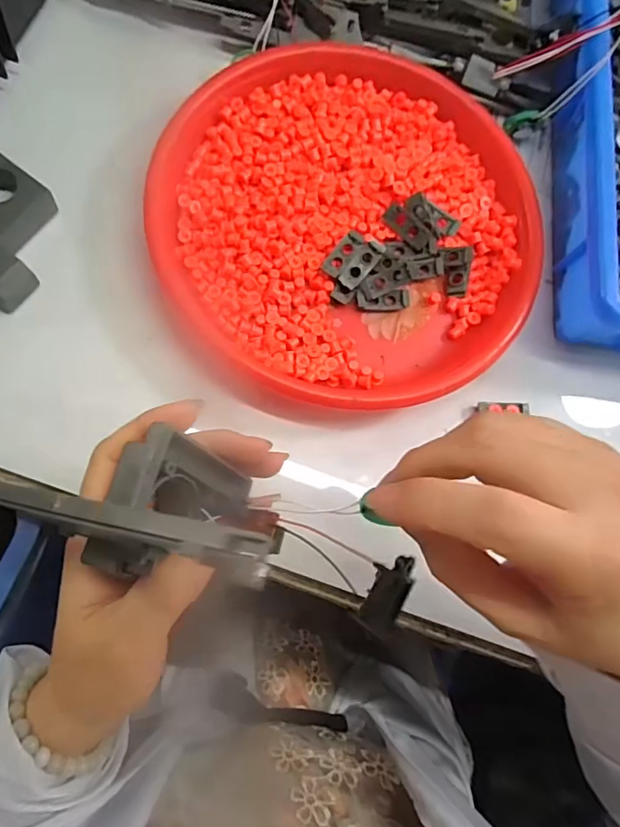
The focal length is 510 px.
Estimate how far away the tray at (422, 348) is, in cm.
33.7
